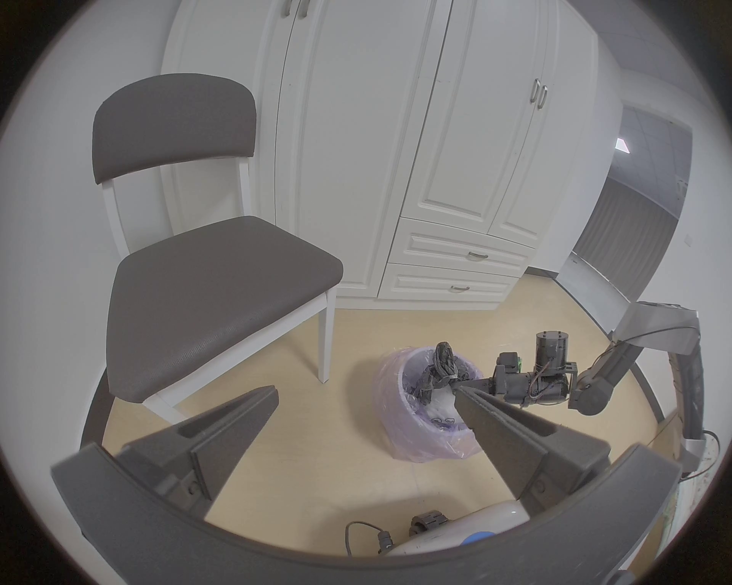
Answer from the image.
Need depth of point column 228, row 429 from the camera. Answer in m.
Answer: about 0.051 metres
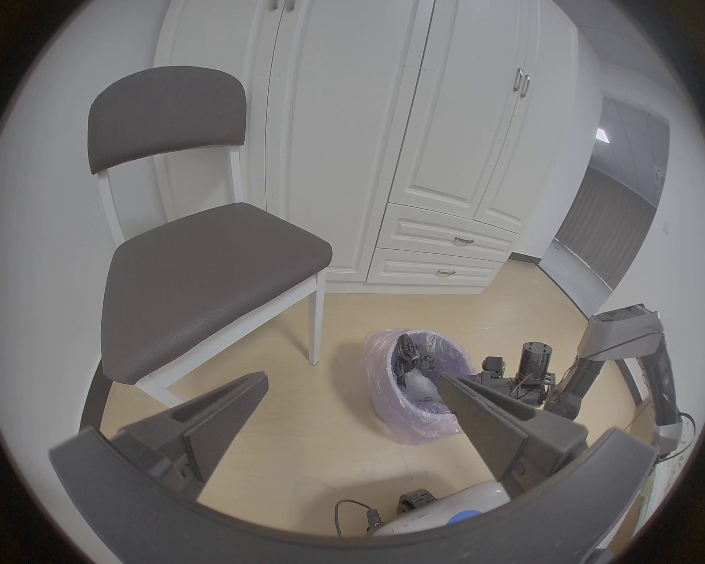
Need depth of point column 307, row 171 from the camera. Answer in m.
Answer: about 0.515 metres
